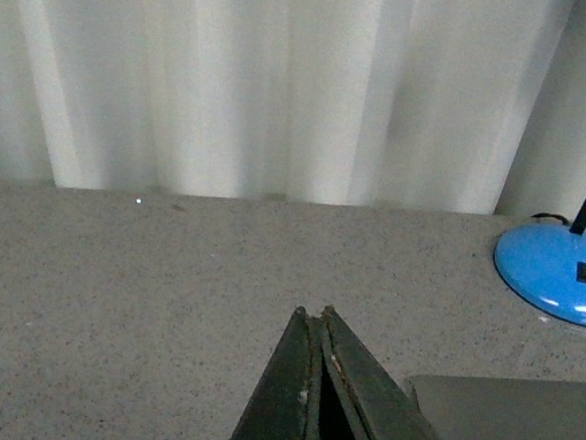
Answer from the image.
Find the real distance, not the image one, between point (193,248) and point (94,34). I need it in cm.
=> 23.0 cm
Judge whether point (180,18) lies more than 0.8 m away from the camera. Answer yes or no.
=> No
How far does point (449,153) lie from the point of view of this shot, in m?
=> 0.599 m
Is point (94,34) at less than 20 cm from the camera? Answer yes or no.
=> No
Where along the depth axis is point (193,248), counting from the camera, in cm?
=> 51.8 cm
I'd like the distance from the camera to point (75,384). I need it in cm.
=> 37.8 cm
